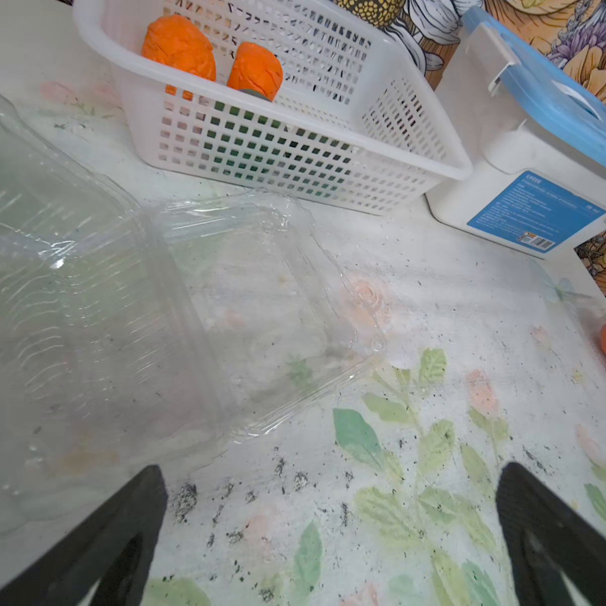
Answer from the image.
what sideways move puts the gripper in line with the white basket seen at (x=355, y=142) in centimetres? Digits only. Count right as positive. 1.6
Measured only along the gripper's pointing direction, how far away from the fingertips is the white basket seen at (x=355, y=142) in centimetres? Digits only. 24.6
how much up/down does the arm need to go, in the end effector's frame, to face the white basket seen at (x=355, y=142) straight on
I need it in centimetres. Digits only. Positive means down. -6.5
